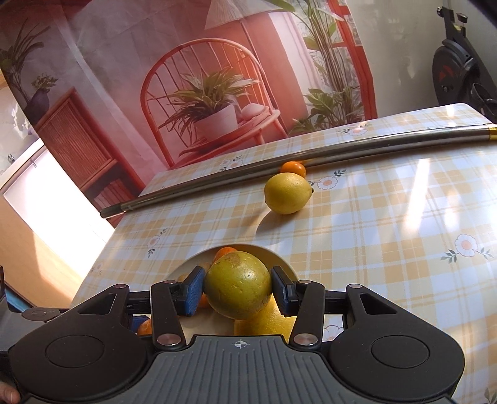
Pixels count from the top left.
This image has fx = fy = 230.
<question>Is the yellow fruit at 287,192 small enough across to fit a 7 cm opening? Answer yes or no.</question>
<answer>yes</answer>
